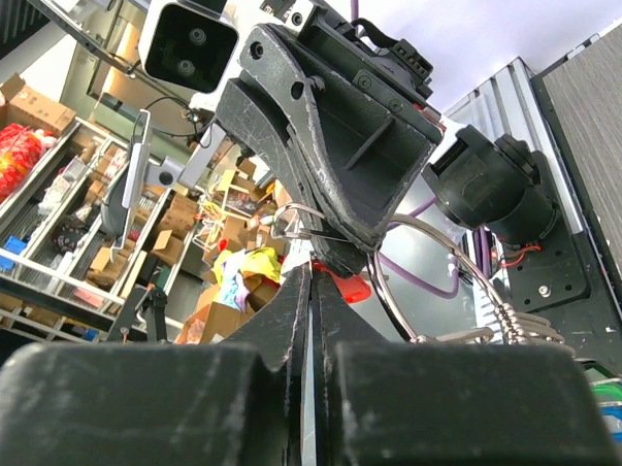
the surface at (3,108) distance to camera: 2.96 m
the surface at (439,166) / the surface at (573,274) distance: 0.16 m
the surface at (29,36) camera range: 3.48 m
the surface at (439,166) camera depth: 0.39 m
